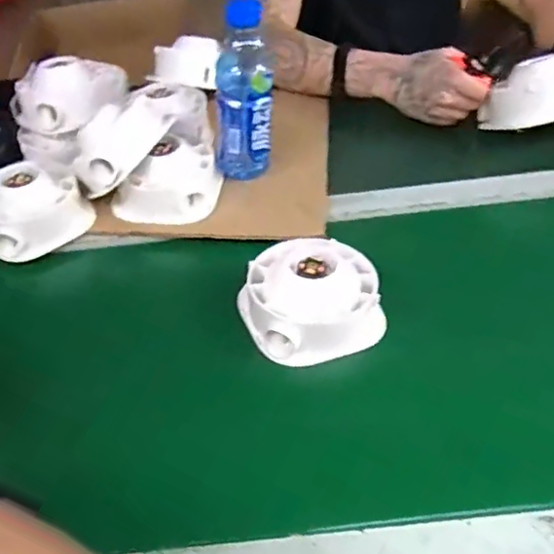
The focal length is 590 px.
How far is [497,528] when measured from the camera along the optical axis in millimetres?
457

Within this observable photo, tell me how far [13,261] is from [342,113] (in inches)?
20.92

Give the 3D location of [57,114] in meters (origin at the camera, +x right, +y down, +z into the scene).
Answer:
(-0.287, -0.213, 0.760)

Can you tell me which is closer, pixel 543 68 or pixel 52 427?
pixel 52 427

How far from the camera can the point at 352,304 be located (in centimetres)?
58.0

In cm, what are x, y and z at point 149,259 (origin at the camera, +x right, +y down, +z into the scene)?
(-16.9, -2.3, 76.7)

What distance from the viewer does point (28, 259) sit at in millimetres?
698

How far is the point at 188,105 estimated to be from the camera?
0.838m

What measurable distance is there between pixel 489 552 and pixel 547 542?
1.79 inches

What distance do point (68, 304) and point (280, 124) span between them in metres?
0.459

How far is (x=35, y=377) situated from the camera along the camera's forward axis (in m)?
0.734

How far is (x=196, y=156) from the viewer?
29.25 inches

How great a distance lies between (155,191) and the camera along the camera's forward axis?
724 millimetres

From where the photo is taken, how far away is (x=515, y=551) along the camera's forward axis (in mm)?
443

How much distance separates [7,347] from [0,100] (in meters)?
0.394

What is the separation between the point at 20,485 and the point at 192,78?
2.106 ft

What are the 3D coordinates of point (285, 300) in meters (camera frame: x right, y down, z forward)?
(0.007, 0.024, 0.585)

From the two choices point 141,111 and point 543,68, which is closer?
point 141,111

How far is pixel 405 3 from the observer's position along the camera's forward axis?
4.016ft

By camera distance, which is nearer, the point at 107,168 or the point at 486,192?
the point at 107,168

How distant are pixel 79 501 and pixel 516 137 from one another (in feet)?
2.769
